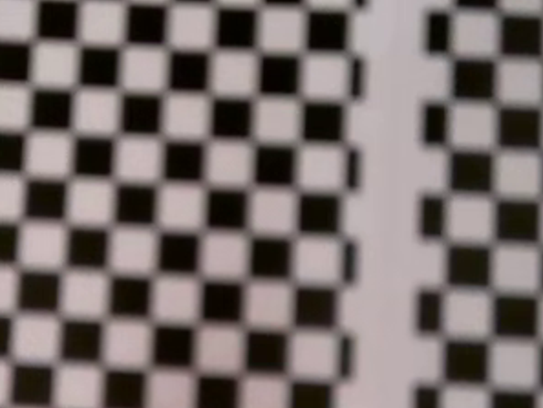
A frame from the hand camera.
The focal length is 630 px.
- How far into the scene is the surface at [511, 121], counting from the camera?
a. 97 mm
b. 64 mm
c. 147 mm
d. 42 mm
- a.
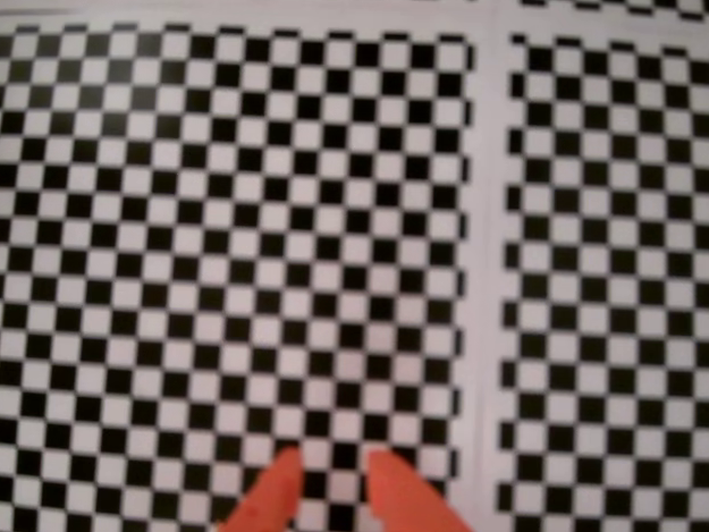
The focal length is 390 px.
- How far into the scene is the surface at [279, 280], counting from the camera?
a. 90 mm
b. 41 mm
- a.
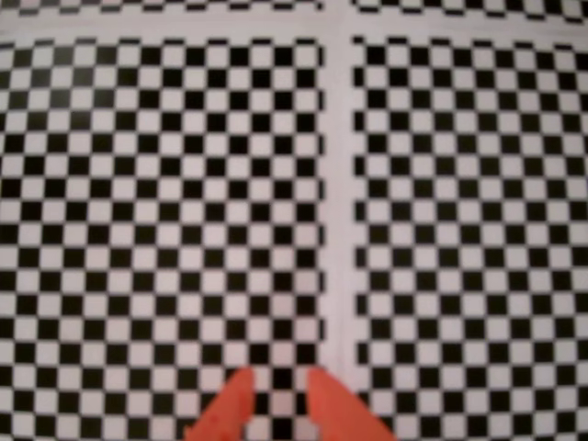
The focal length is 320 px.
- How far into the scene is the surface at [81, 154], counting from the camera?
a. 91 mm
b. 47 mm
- a.
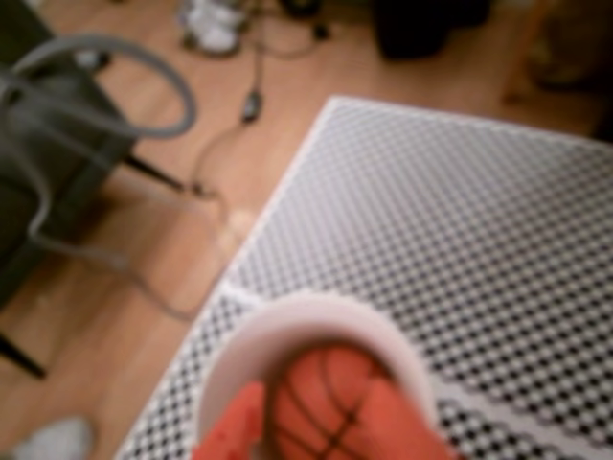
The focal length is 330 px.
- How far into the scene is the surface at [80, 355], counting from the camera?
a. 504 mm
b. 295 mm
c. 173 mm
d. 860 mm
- d.
